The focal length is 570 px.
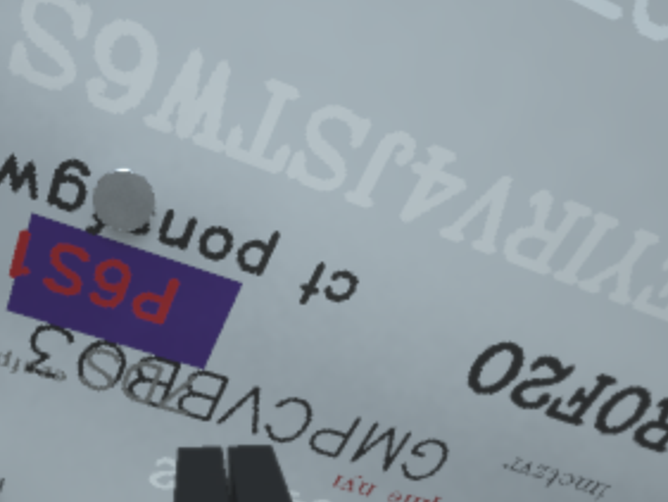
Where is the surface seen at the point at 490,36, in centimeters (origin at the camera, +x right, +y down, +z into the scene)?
(3.9, -5.8, 17.7)

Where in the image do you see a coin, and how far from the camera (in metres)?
(124, 198), 0.162 metres

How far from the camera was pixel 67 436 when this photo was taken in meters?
0.188

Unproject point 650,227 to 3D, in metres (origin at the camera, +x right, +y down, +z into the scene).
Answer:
(0.096, -0.006, 0.215)

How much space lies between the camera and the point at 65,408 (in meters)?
0.184

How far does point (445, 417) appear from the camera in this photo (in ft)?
0.744

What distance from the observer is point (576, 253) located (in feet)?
0.696

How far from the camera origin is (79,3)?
14.2 cm

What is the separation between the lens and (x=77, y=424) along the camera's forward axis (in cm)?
18.8

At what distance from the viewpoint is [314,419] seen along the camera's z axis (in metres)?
0.213

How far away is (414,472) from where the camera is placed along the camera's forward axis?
0.769ft
